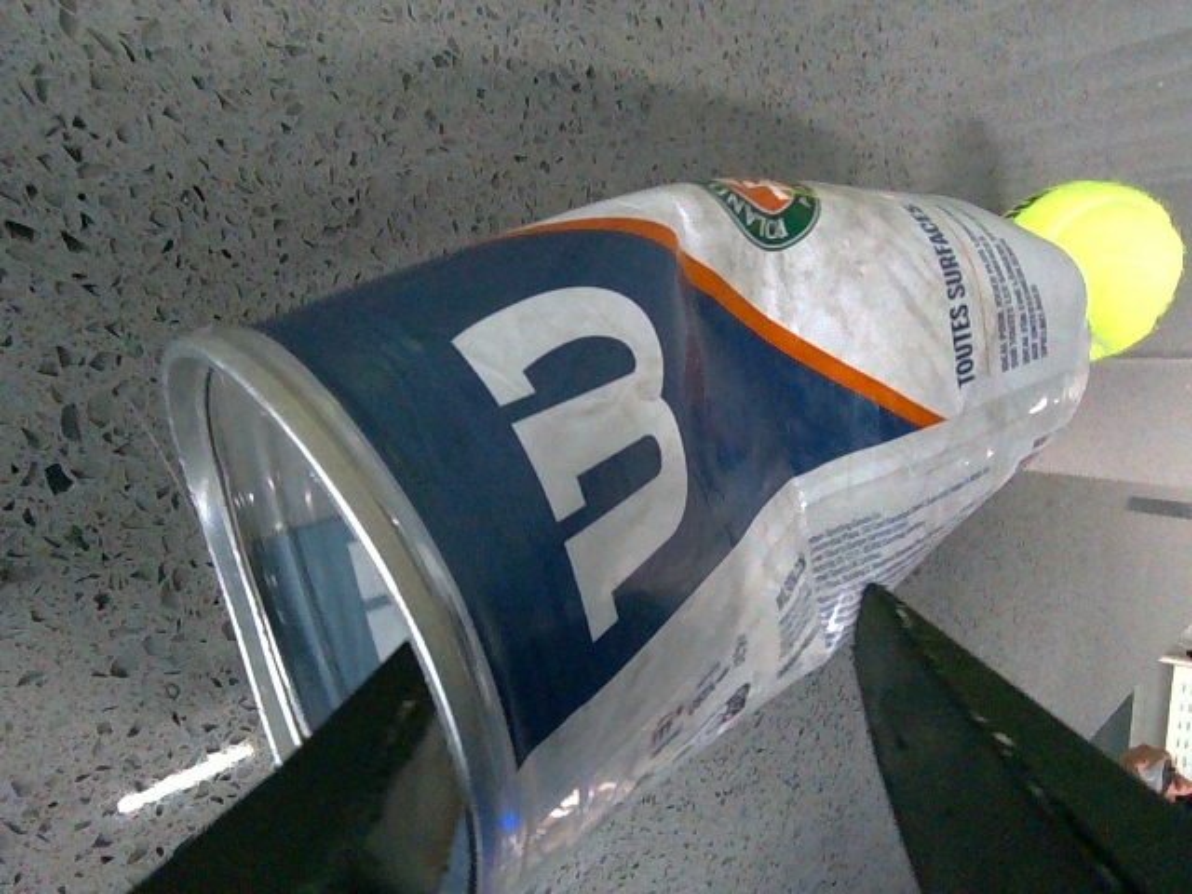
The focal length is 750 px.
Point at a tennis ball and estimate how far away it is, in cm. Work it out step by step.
Position in the image: (1124, 241)
Opposite edges: (1068, 182), (1154, 327)
Span in pixels = √((1154 - 1068)² + (327 - 182)²) = 169 px
Real span ≈ 6.0 cm
Distance = focal length × real span / span in pixels = 750 × 6.0 / 169 = 26.6 cm
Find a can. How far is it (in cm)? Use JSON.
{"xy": [602, 457], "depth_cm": 8.4}
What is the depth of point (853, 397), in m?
0.132
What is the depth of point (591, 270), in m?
0.094
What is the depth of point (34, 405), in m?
0.098
